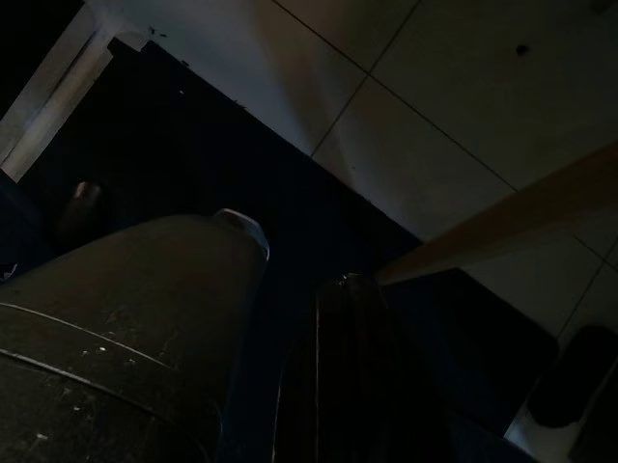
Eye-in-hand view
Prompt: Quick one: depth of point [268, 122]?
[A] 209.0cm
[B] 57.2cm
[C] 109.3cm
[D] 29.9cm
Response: [B] 57.2cm

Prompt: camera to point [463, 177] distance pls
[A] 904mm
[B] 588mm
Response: [B] 588mm

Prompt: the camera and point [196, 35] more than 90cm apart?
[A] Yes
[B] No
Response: [B] No

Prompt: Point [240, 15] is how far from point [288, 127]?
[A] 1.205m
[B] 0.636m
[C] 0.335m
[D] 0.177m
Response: [D] 0.177m

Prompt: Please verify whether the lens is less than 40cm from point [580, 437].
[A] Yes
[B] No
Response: [B] No

